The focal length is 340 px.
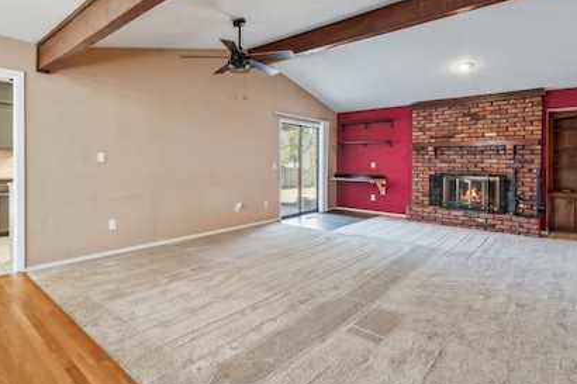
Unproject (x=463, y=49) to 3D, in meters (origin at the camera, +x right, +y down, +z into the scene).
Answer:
(2.48, -2.06, 4.98)

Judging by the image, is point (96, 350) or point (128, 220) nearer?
point (96, 350)

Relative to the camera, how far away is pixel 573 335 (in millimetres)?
2542

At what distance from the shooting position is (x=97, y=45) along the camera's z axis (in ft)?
12.7

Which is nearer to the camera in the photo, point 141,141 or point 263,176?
point 141,141

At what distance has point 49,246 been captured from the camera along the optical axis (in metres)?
3.68

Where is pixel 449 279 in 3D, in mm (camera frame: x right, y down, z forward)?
(1612, 872, 3639)

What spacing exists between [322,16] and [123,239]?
12.2 feet

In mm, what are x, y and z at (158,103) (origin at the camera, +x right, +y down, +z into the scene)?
(-1838, -1247, 4575)

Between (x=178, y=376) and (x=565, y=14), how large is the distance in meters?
5.28

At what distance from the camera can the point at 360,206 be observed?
8238mm

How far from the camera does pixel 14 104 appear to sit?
11.0 feet

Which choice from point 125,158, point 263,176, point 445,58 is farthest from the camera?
point 263,176

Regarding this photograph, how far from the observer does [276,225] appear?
6.23 meters

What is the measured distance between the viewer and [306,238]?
5250mm

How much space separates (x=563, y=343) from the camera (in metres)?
2.42

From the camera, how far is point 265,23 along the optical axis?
389cm

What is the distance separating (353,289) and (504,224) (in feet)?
13.8

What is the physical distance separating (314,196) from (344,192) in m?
0.84

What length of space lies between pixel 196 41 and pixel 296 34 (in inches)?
54.5

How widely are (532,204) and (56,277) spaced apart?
692cm

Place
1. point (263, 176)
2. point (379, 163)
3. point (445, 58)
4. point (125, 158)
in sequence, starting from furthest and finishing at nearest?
point (379, 163) → point (263, 176) → point (445, 58) → point (125, 158)
